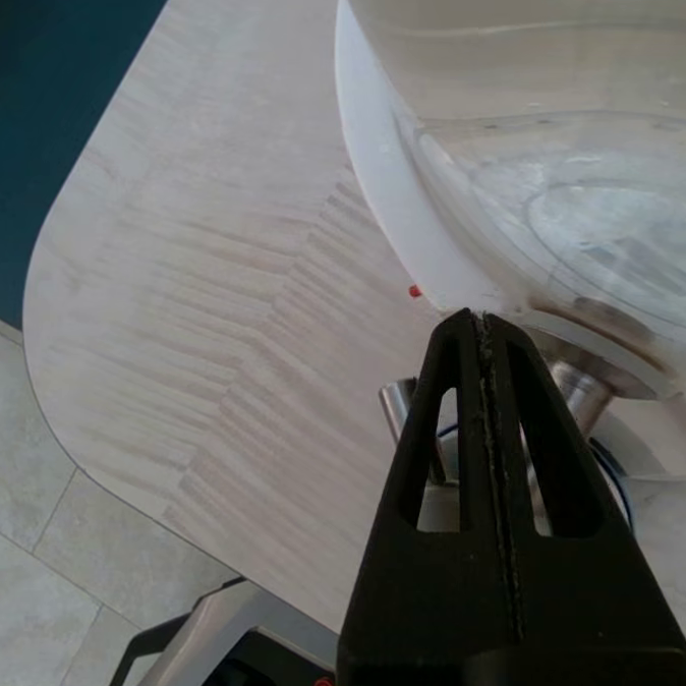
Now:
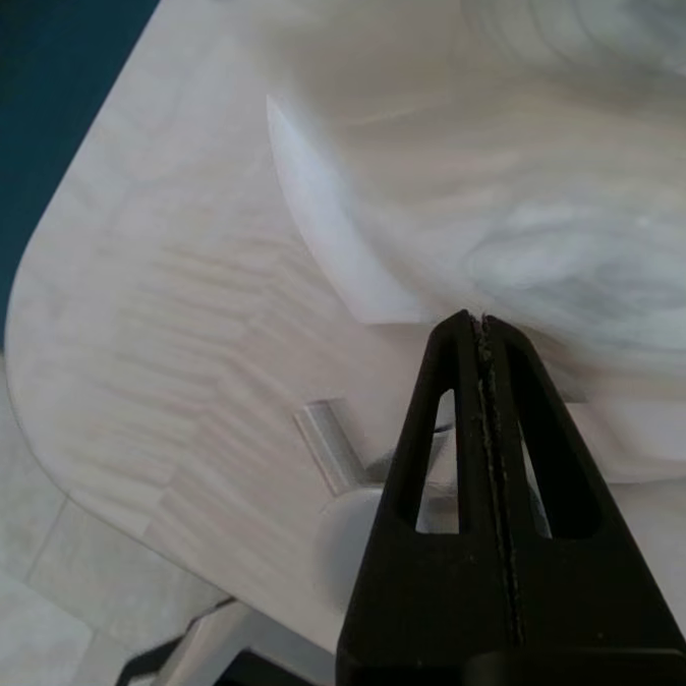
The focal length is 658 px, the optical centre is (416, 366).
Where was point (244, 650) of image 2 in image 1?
[251, 630]
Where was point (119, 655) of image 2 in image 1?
[125, 630]
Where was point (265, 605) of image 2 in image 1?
[281, 590]
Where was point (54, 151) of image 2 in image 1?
[69, 120]
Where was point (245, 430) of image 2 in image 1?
[268, 413]
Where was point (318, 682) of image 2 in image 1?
[325, 665]
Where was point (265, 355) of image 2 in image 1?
[289, 337]
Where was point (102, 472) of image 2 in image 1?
[120, 452]
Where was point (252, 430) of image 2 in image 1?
[275, 413]
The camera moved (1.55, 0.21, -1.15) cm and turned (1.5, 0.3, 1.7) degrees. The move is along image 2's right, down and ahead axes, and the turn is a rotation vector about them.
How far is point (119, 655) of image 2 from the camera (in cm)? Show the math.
In image 1: (125, 630)
Lens distortion: small
Corrected for the turn = (125, 630) rotated by (-1.5, -0.3, -1.7) degrees = (126, 660)
Disparity in x = 126 − 119 = 7 px, too small to triangulate
Depth ≈ 121.2 cm
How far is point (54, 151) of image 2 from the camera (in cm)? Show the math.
In image 1: (69, 120)
Lens distortion: small
Corrected for the turn = (69, 120) rotated by (-1.5, -0.3, -1.7) degrees = (61, 149)
Disparity in x = 61 − 54 = 7 px, too small to triangulate
Depth ≈ 84.5 cm
